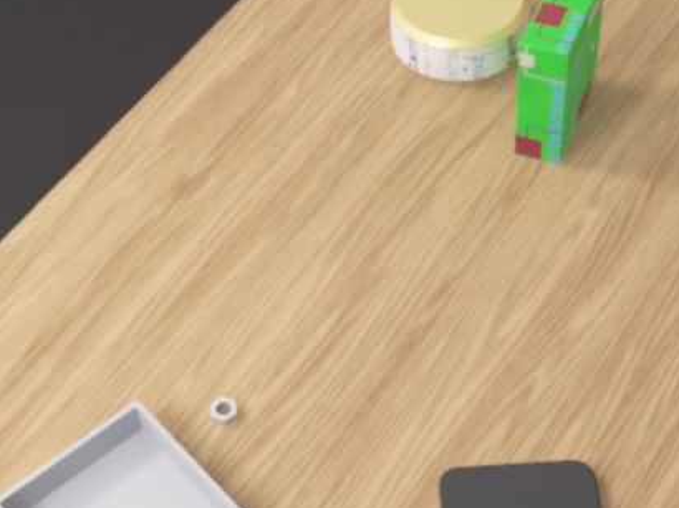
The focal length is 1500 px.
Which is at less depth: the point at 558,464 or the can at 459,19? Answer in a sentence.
The point at 558,464 is in front.
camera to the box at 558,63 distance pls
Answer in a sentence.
I'd say 81.8 centimetres.
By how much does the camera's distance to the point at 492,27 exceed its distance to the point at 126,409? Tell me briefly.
Roughly 15.0 centimetres.
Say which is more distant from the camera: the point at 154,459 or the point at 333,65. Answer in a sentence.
The point at 333,65, it's more distant.
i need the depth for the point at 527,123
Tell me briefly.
Somewhere near 86.2 centimetres.
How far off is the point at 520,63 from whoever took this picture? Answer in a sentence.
Its depth is about 82.9 centimetres.
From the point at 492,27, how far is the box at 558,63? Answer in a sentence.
My estimate is 9.7 centimetres.
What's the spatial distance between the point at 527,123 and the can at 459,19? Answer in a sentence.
I'd say 9.1 centimetres.
